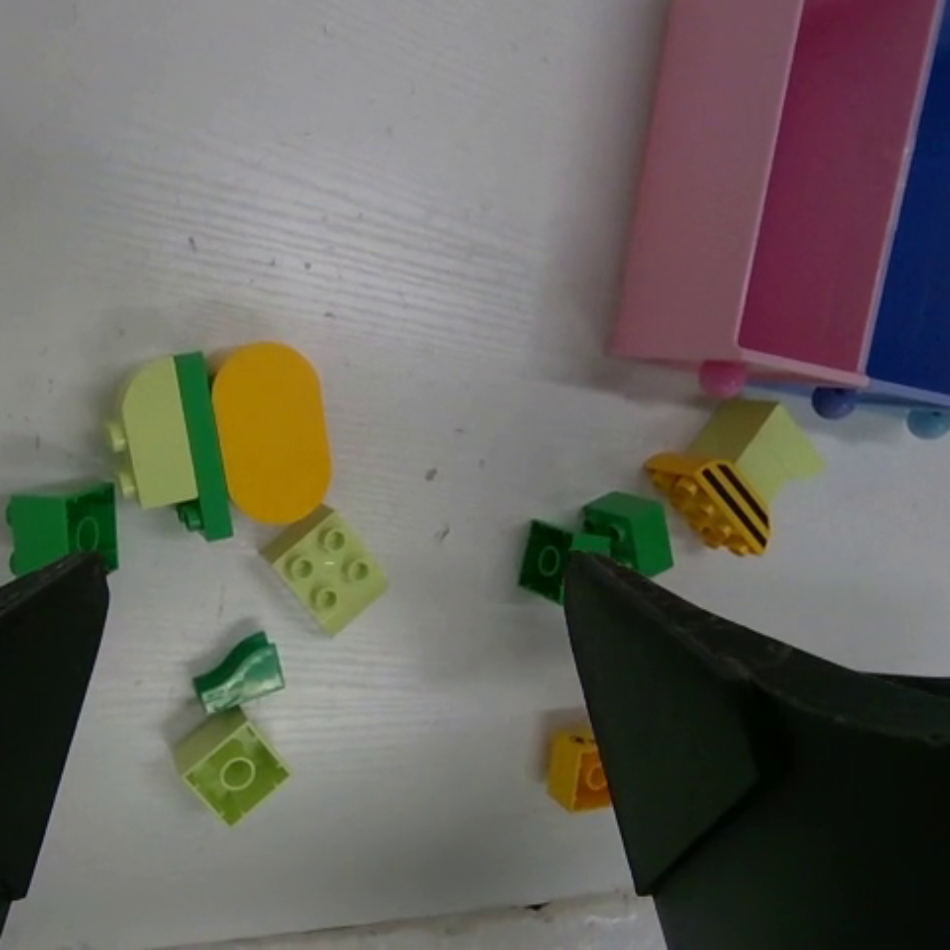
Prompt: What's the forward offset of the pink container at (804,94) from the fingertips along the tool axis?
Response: 10.8 in.

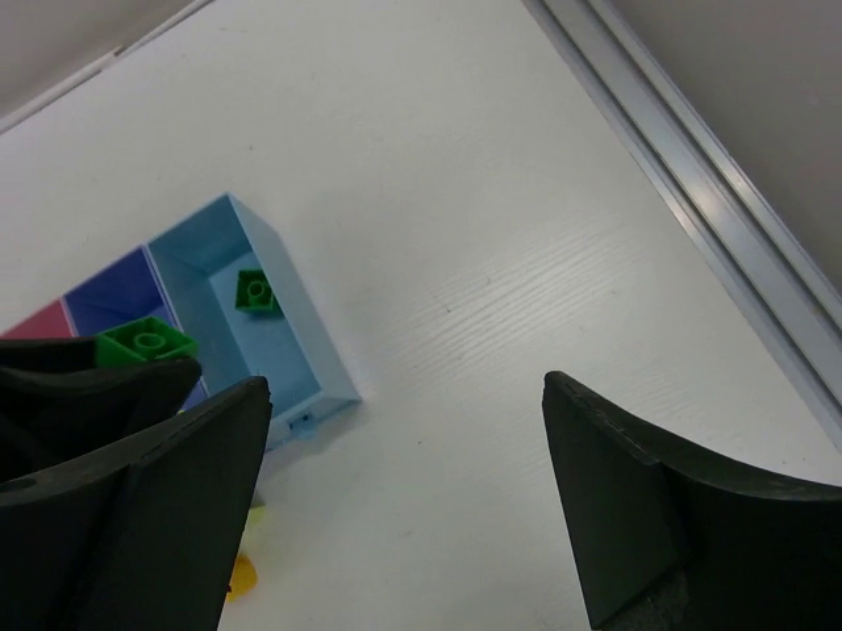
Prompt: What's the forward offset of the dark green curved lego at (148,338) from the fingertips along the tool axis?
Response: 2.9 in.

